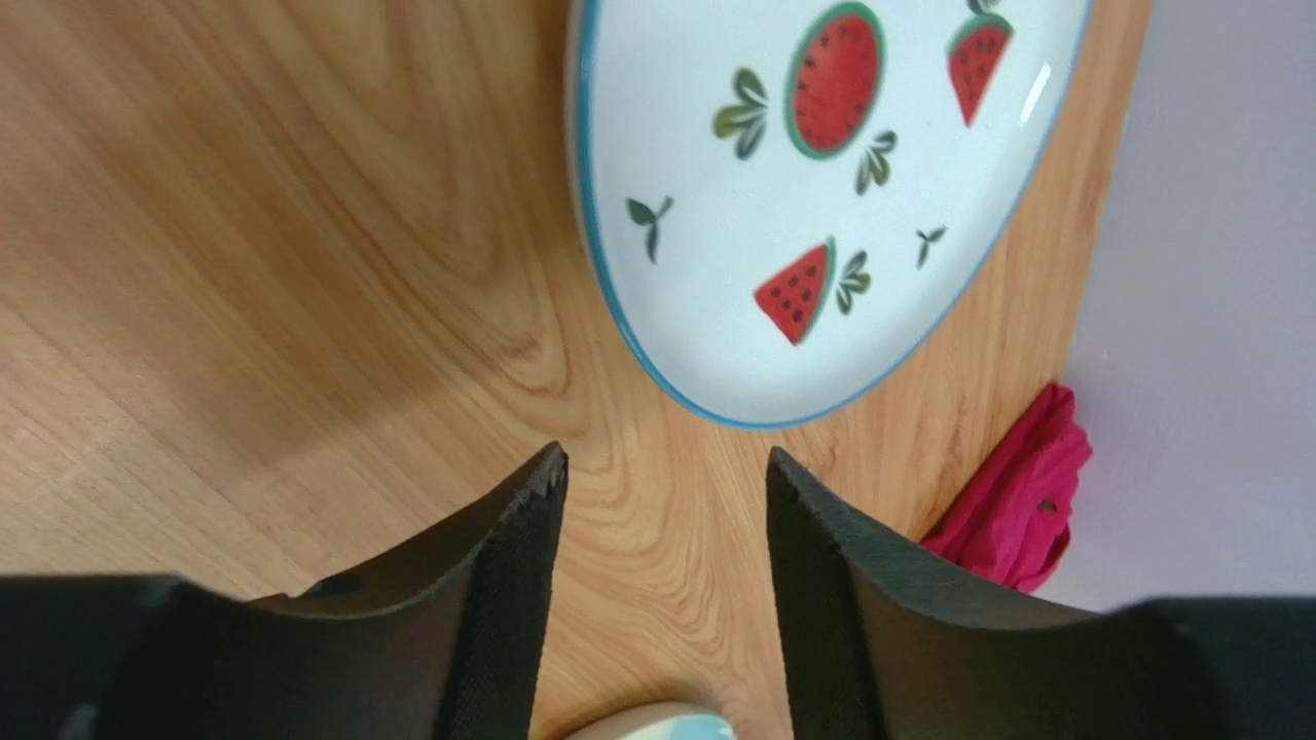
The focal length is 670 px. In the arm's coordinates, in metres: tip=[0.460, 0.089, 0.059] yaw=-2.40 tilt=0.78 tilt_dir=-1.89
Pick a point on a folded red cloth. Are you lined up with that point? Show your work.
Folded red cloth: pixel (1013, 503)
Going straight down, the gripper lands at: (558, 385)
Error right in the picture ≈ 0.307 m
Error up in the picture ≈ -0.190 m
Picture right, in the arm's axes = (cos(yaw), sin(yaw)) = (cos(-2.40), sin(-2.40)) = (-0.737, -0.675)
Picture up, in the arm's axes = (-sin(yaw), cos(yaw)) = (0.675, -0.737)
Move = error right × picture right + error up × picture up = 0.307 × (-0.737, -0.675) + (-0.190) × (0.675, -0.737) = (-0.355, -0.067) m
Target = tip + move = (0.460, 0.089) + (-0.355, -0.067) = (0.105, 0.022) m
Length of the move = √((-0.355)² + (-0.067)²) = 0.361 m
Lined up (within 0.02 m)? 0.361 ≥ 0.02, so no
